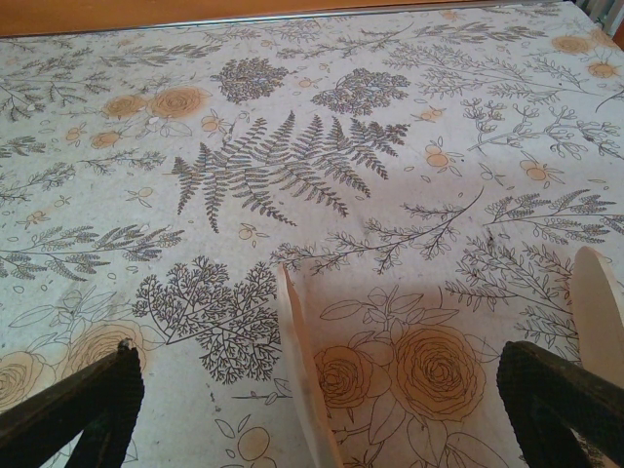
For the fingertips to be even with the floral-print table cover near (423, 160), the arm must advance sixteen centimetres.
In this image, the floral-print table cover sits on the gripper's right.
